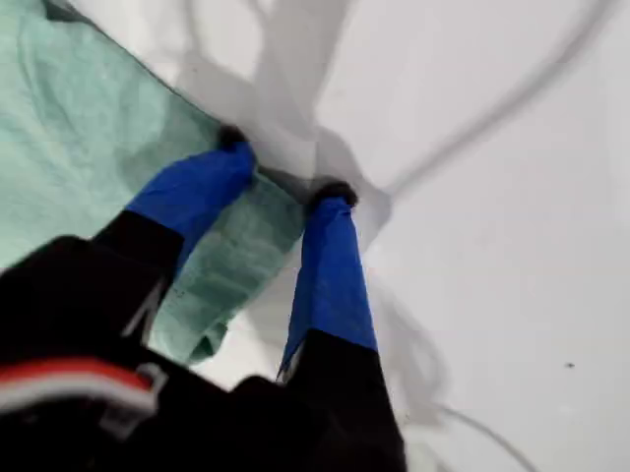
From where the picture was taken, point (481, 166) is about 192 mm away.
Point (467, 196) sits 201 mm from the camera.
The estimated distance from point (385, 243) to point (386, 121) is 58 mm.
